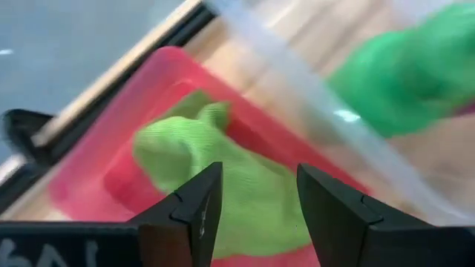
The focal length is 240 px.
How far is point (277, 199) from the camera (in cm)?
22.4
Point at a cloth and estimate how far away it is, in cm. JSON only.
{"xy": [183, 142], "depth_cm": 18.6}
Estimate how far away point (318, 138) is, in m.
0.287
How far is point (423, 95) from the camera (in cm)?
12.1
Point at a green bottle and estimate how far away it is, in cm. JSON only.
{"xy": [403, 81], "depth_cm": 12.8}
